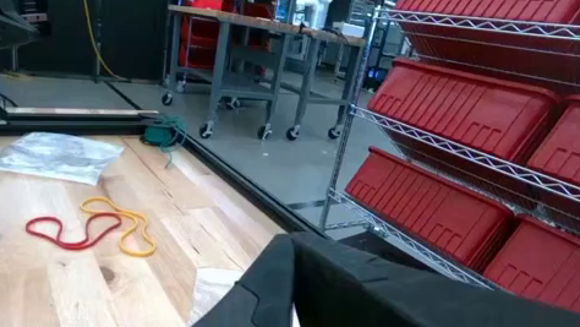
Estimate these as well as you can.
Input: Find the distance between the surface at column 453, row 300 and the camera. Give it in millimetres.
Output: About 53 millimetres.
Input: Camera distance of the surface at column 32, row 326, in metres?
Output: I'd say 0.272 metres.
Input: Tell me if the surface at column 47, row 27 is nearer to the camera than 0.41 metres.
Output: Nope
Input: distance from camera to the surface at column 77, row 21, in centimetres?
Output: I'd estimate 416.5 centimetres.
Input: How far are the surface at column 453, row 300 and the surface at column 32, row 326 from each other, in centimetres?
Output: It's about 32.3 centimetres.
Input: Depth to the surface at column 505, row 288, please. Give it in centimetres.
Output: 111.3 centimetres, roughly.
